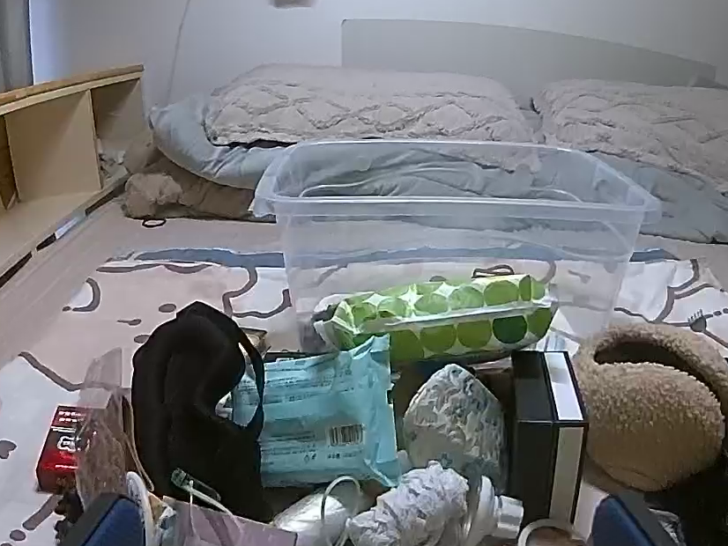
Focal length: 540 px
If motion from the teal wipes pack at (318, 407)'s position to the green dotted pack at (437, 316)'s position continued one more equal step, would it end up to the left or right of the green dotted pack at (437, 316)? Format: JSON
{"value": "right"}
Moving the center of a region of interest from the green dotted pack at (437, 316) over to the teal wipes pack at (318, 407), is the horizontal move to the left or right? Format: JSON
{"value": "left"}
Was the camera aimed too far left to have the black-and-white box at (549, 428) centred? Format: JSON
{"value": "yes"}
